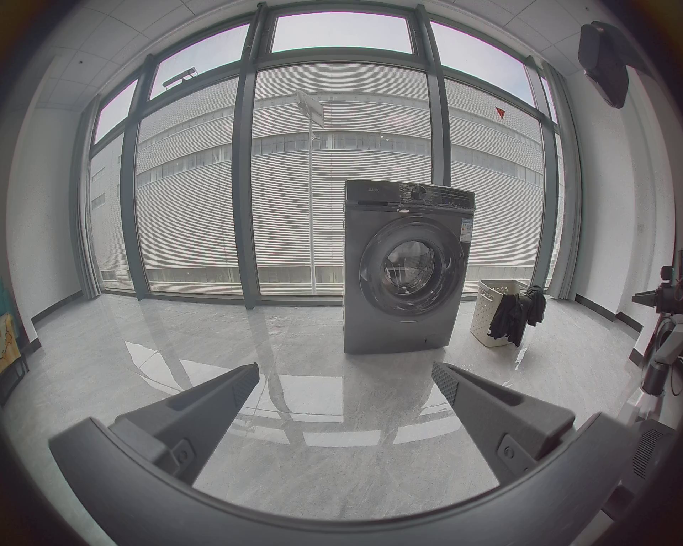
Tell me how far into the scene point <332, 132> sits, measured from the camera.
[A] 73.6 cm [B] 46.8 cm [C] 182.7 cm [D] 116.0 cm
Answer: D
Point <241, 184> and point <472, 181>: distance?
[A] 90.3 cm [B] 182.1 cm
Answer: B
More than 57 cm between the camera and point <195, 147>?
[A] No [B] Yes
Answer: B
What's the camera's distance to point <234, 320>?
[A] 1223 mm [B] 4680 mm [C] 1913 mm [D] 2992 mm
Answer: A
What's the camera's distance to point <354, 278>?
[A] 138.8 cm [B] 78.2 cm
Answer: B
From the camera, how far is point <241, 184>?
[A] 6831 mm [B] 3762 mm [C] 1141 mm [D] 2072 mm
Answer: C
